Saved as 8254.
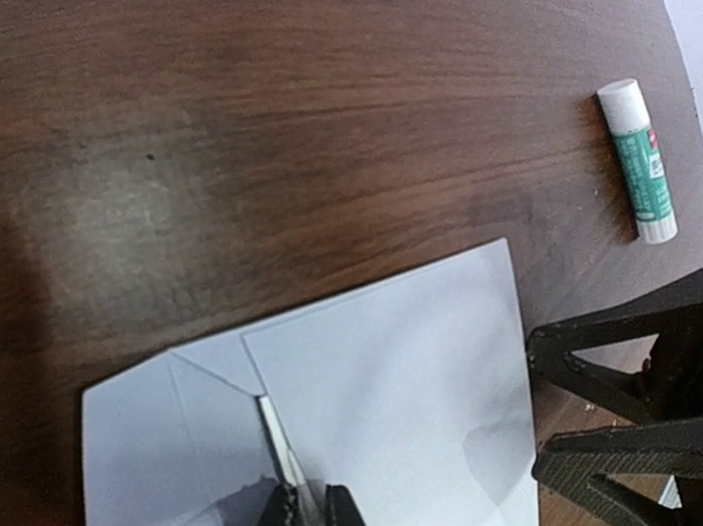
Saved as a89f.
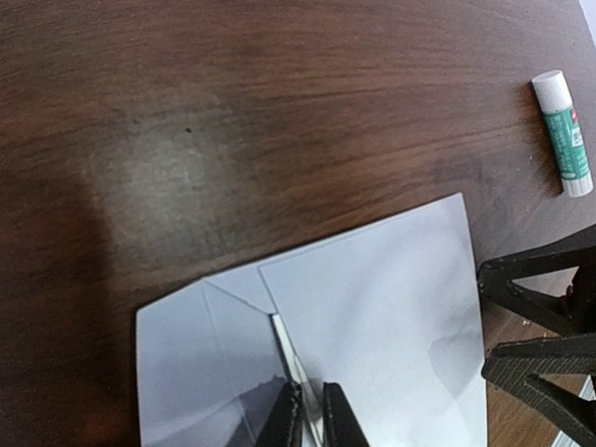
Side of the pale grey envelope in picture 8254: left.
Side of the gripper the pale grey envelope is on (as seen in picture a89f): left
